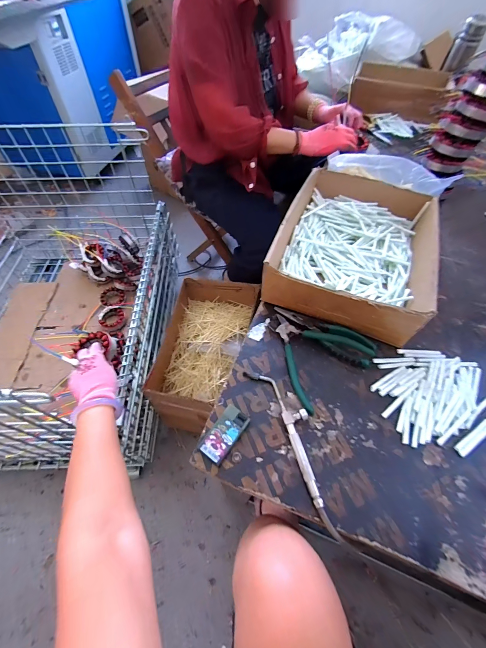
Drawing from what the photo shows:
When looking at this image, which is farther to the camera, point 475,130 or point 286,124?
point 286,124

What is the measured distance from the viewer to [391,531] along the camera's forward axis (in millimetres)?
325

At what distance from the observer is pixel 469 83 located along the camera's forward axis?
54.2 centimetres

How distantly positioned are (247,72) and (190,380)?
792 millimetres

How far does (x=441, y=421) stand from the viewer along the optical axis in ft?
1.25

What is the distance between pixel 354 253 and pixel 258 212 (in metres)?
0.40

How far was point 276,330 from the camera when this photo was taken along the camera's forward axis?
0.45 metres

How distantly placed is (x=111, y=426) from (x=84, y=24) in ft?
5.79

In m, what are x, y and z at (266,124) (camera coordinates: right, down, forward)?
(0.054, -0.470, 0.648)

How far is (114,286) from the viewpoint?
1019 millimetres

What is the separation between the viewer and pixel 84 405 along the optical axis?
0.42 metres

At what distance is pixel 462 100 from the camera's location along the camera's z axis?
56.1 cm

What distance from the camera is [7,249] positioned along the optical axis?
39.62 inches

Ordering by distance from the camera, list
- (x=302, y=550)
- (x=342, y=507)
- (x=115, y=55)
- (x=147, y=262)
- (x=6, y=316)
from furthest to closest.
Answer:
(x=115, y=55)
(x=6, y=316)
(x=147, y=262)
(x=342, y=507)
(x=302, y=550)

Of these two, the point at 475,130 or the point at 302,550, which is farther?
the point at 475,130

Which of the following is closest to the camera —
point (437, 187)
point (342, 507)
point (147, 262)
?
point (342, 507)

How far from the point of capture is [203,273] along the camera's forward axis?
126.9 cm

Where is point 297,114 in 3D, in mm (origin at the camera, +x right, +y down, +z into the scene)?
(166, -652, 856)

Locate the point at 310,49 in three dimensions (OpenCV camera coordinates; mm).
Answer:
(286, -1174, 1164)

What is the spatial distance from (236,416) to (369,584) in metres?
0.70

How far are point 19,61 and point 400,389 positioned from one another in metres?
1.72

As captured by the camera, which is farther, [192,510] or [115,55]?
[115,55]

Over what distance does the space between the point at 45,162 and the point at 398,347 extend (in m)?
1.05
